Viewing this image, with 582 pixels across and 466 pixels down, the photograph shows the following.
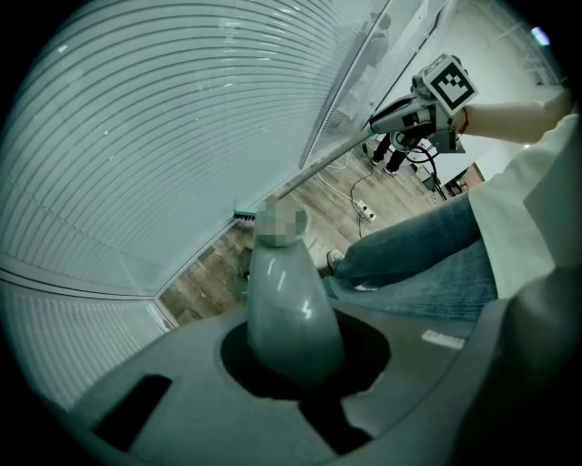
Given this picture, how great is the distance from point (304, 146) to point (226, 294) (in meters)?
0.987

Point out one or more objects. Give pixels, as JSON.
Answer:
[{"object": "rounded grey handle", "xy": [286, 301]}]

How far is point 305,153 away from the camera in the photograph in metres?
0.893

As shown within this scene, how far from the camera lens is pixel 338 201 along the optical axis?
1044mm

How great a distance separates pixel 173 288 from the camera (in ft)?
1.731

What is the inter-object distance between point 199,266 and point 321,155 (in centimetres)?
132.7

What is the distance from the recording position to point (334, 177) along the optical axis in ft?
3.784

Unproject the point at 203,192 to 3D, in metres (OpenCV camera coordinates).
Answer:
(-0.317, -0.138, 0.423)

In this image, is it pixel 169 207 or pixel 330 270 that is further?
pixel 330 270

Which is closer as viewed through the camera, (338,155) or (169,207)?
(338,155)

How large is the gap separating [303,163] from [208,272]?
951 millimetres

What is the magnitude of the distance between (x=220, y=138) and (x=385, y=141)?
1.902 metres

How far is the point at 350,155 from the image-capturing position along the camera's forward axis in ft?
4.668

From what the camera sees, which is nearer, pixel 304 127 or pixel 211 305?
pixel 211 305

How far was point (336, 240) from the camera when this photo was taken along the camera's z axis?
35.16 inches

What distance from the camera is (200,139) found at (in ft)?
0.905

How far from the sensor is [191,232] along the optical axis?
50.4 cm

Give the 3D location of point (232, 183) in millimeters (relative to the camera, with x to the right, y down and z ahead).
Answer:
(-254, -202, 528)
